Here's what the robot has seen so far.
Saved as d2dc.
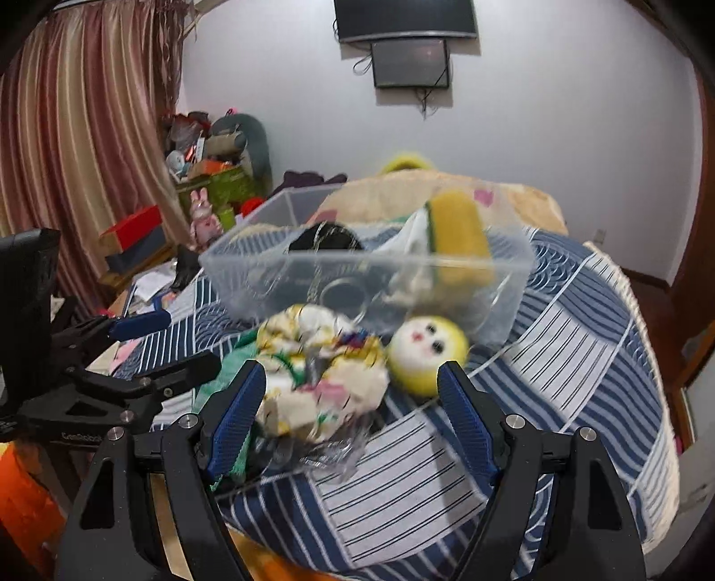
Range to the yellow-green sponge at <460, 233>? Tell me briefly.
Roughly 163 mm from the viewpoint.
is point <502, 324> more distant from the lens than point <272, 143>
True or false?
false
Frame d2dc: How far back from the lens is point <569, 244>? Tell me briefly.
I'd estimate 231 mm.
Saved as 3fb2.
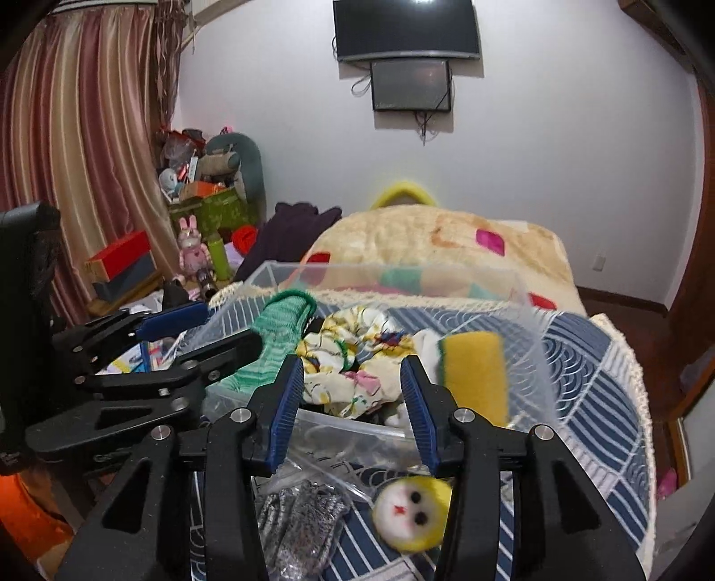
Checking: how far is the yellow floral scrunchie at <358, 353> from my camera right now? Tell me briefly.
About 182 mm.
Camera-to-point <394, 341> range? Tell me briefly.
Looks like 179 mm.
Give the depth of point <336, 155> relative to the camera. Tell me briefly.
It's about 1435 mm away.
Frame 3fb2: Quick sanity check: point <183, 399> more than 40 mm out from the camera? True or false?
true
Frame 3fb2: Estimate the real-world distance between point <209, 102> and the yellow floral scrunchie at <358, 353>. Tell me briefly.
Looks like 2119 mm.
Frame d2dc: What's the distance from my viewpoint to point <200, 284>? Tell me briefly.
It's about 335 mm away.
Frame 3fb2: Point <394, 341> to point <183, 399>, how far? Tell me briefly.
My estimate is 132 mm.
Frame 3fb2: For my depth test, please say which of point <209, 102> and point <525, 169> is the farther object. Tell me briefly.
I'd go with point <209, 102>.
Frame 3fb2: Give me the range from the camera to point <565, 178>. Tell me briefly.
It's about 1042 mm away.
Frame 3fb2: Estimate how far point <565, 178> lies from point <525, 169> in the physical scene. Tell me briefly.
That's roughly 249 mm.
